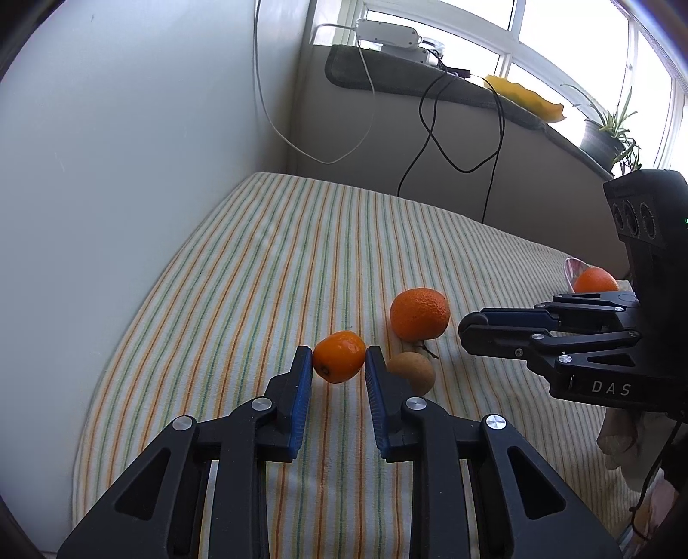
### how far away is the sill @ (473, 90) from the camera in this shot
Tell me briefly.
Estimated at 0.322 meters.

### Check: the spot at (498, 413) nearer than 0.05 meters to camera? Yes or no?
No.

### What is the distance between the camera and the spot at (295, 66)? Tell me briefly.
Looks like 0.316 meters.

